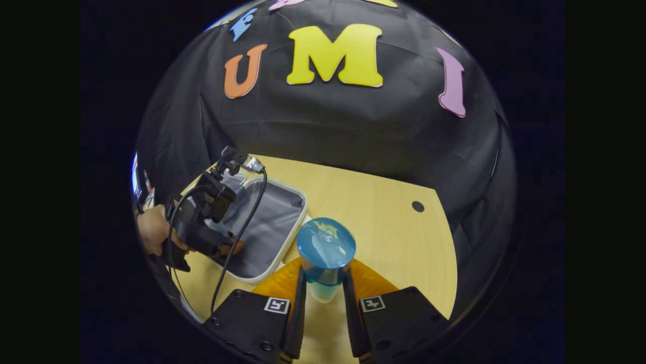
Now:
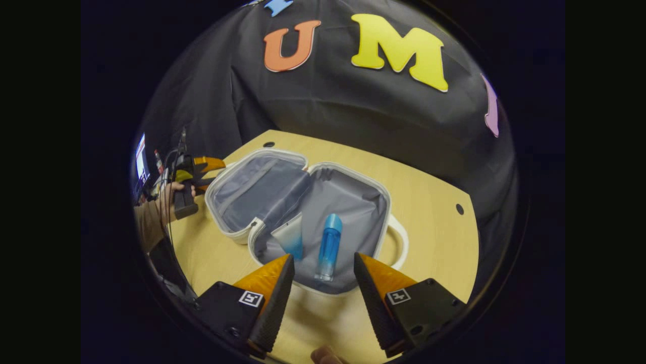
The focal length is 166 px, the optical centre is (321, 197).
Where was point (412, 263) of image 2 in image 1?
hidden
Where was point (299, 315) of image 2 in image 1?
hidden
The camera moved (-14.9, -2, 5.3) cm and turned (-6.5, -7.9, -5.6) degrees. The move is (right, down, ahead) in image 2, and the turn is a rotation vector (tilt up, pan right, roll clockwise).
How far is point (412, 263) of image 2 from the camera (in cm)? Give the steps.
Match in image 1: hidden, so can't triangulate
Estimated depth ~ 31.3 cm
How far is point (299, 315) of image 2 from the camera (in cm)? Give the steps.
Match in image 1: hidden, so can't triangulate
Estimated depth ~ 23.5 cm
